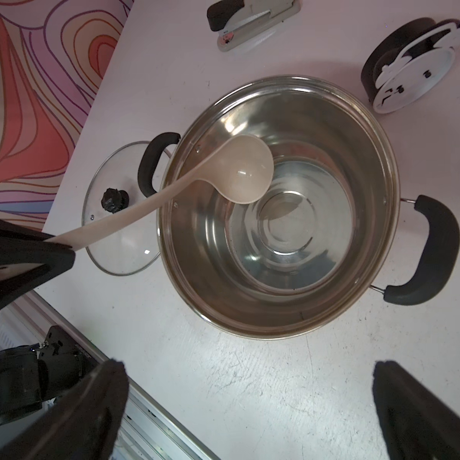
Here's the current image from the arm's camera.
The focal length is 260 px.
Horizontally, the pot seen at (270, 265) is offset from the gripper to the right.
The distance separating the black-and-white reel seen at (411, 59) from the fingertips is 12.3 in.
The forward offset of the pot seen at (270, 265) from the gripper's fingertips along the gripper's axis is 10.0 in.
